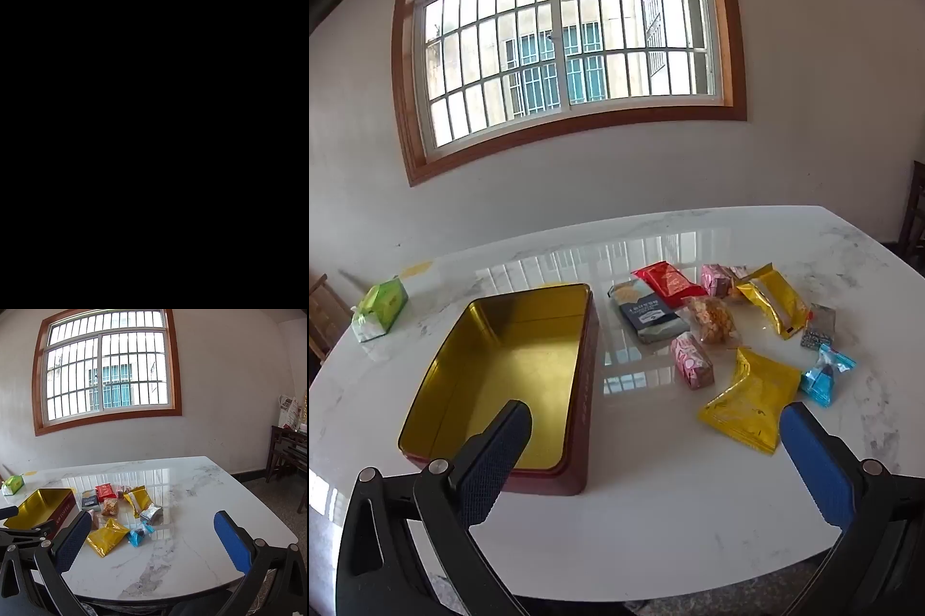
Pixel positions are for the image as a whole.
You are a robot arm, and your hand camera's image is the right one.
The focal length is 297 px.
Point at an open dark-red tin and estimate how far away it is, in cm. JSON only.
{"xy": [583, 385], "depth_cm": 25.4}
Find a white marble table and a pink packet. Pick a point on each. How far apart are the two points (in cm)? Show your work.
White marble table: pixel (653, 511), depth ≈ 18.9 cm
Pink packet: pixel (692, 361), depth ≈ 26.9 cm
Difference in the image plane ≈ 11.1 cm
Depth difference = 26.9 - 18.9 = 8.0 cm
Total distance = √(difference in the image plane² + depth difference²) = √(11.1² + 8.0²) = 13.7 cm
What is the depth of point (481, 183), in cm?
101.3
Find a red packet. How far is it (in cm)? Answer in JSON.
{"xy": [670, 284], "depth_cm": 40.6}
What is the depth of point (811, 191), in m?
1.320
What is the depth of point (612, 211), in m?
1.226
